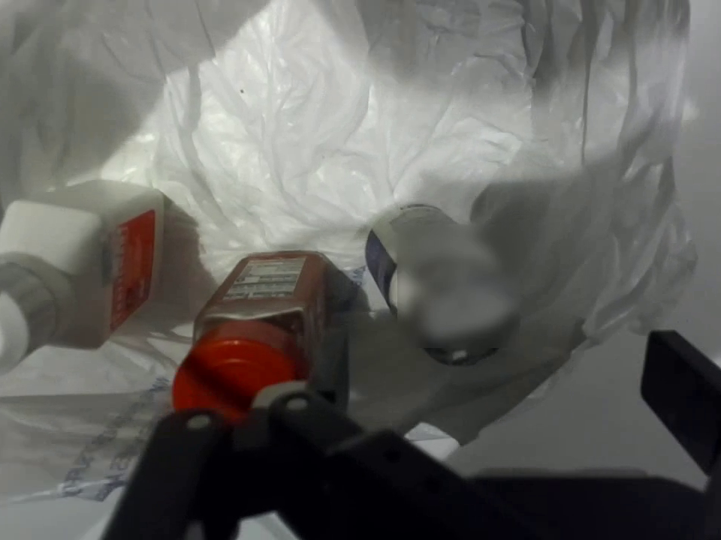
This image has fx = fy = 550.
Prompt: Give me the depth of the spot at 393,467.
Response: Approximately 8.9 centimeters.

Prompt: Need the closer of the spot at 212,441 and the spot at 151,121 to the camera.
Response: The spot at 212,441, it seems.

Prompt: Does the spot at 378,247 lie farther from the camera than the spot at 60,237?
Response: yep

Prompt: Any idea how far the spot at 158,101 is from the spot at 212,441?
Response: Approximately 19.7 centimeters.

